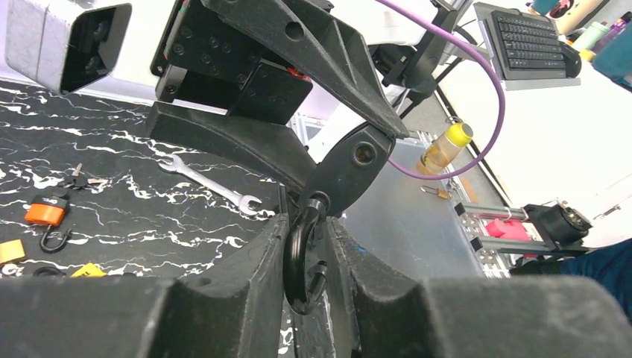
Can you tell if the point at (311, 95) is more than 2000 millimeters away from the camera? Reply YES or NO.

NO

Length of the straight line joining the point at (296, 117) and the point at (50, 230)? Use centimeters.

59.6

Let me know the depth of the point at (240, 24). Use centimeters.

14.9

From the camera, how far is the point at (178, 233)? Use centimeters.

56.8

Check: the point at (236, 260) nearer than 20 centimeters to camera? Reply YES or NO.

YES

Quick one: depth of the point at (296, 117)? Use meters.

0.891

